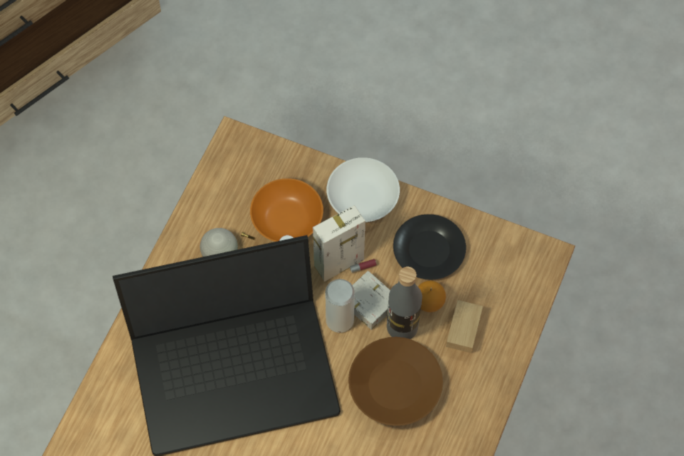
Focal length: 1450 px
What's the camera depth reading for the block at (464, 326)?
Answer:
2.70 m
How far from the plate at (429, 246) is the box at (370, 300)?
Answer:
0.17 m
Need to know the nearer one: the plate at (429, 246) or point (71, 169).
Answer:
The plate at (429, 246)
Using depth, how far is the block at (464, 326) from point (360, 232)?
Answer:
0.26 m
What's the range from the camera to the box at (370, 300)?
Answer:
2.72 m
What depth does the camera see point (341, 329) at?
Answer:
2.71 m
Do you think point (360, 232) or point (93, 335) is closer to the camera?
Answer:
Point (360, 232)
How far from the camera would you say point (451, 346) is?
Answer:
2.71 m
